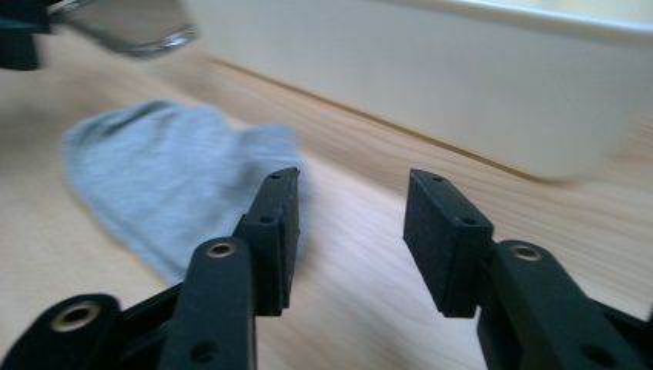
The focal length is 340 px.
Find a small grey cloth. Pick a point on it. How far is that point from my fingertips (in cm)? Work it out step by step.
Where the fingertips would meet: pixel (352, 204), depth ≈ 11.2 cm
Small grey cloth: pixel (167, 170), depth ≈ 18.2 cm
Ahead = object depth − fingertip depth = 18.2 − 11.2 = 7.0 cm
Right of the fingertips ≈ -9.5 cm
Down from the fingertips ≈ -1.4 cm
Total distance = √(ahead² + right² + down²) = √(7.0² + (-9.5)² + (-1.4)²) = 11.9 cm
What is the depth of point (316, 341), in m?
0.125
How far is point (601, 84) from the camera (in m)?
0.115
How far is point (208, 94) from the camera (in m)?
0.241
